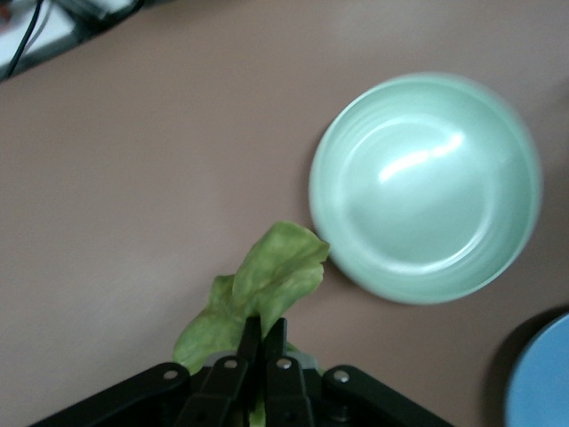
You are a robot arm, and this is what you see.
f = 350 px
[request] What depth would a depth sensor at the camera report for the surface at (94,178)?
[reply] 33.1cm
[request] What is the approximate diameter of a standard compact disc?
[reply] About 12 centimetres.
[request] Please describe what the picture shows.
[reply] A black gripper holds a wrinkled green leaf above a brownish surface, with a pale green round dish nearby and part of a blue round object at the right edge.
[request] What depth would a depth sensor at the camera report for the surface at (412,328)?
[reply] 32.2cm
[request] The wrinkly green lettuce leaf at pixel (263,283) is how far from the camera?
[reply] 16.1cm
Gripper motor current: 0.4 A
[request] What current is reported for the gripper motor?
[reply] The gripper motor current is reported as 0.4 A.
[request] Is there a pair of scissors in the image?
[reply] No, there are no scissors in the image.
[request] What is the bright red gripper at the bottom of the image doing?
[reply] The gripper is black, not red; it is holding a leaf.
